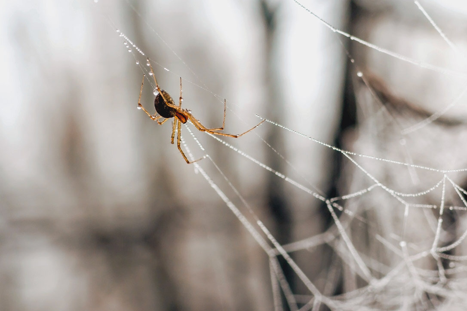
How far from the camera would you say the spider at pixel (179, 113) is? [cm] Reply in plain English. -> Roughly 3.6cm.
